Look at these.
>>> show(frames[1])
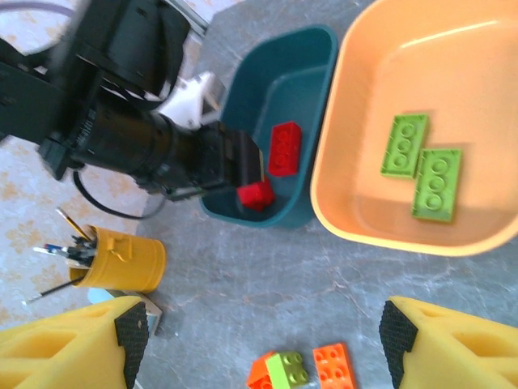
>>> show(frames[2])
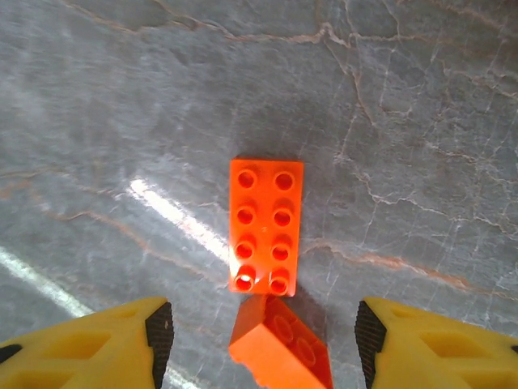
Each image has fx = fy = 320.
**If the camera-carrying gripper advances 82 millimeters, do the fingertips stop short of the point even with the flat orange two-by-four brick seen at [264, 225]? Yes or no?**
No.

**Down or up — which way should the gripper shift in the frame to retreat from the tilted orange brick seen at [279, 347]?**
Up.

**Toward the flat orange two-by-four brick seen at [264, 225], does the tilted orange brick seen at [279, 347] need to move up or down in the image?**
Up.

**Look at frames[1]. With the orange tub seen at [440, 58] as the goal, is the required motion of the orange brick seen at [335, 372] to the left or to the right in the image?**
Right.

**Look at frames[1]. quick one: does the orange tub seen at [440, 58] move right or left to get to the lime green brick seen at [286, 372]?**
Left.

